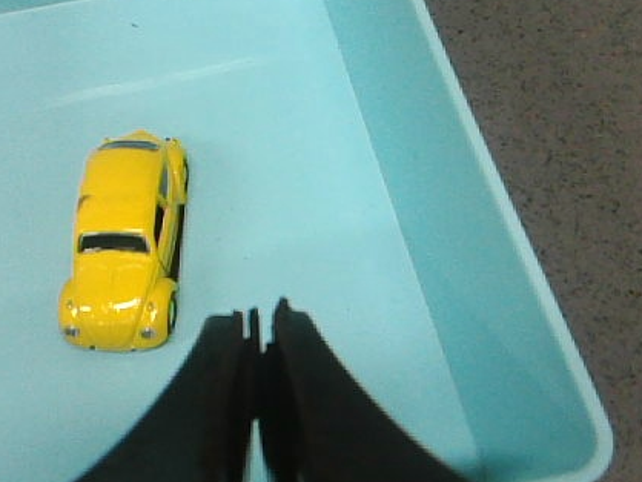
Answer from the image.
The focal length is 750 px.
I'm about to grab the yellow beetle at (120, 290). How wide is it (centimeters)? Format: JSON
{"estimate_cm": 4.7}
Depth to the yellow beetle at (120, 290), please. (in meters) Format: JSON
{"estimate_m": 0.307}
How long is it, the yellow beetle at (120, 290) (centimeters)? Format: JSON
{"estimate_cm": 9.4}
